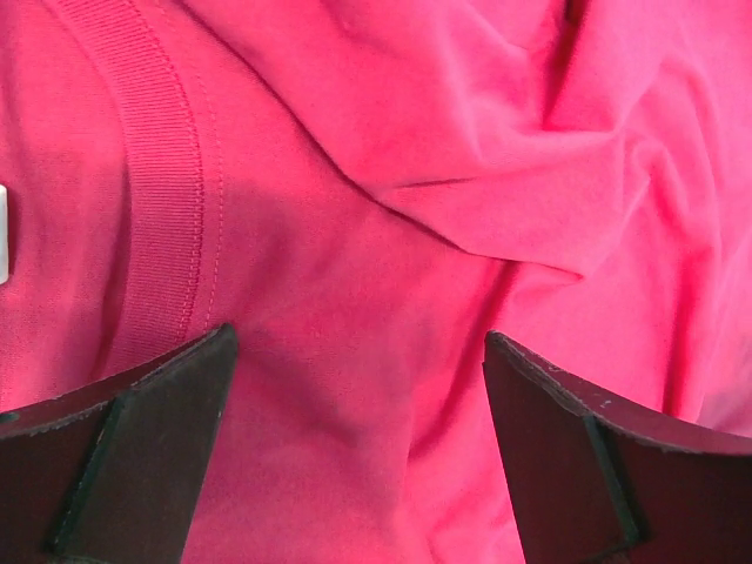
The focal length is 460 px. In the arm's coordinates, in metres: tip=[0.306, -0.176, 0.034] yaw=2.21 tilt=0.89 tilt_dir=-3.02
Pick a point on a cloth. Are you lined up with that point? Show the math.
Cloth: at (371, 185)
Spot straight below the gripper: (343, 333)
Offset right in the picture ~ 0.004 m
Offset up in the picture ~ 0.049 m
Picture right, in the arm's axes = (cos(yaw), sin(yaw)) = (cos(2.21), sin(2.21)) = (-0.597, 0.803)
Picture up, in the arm's axes = (-sin(yaw), cos(yaw)) = (-0.803, -0.597)
Move = offset right * picture right + offset up * picture up = 0.004 * (-0.597, 0.803) + 0.049 * (-0.803, -0.597) = (-0.042, -0.026) m
New position = tip + move = (0.306, -0.176) + (-0.042, -0.026) = (0.264, -0.202) m
Length of the move = sqrt((-0.042)**2 + (-0.026)**2) = 0.049 m
Lined up (within 0.02 m)? 0.049 >= 0.02, so no
